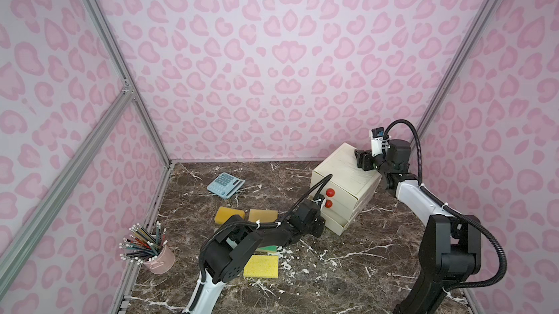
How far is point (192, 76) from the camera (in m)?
0.951
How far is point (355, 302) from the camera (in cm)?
82.0
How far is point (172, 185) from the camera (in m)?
1.145
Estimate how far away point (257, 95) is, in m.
1.014
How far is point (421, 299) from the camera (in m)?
0.585
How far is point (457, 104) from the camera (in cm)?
93.3
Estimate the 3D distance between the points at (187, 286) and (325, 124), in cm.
85.5
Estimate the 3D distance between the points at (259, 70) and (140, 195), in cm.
71.1
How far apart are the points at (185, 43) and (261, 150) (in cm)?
55.0
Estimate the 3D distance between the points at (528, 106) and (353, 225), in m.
0.623
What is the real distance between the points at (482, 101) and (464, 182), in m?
0.279
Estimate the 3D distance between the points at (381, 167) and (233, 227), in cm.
52.0
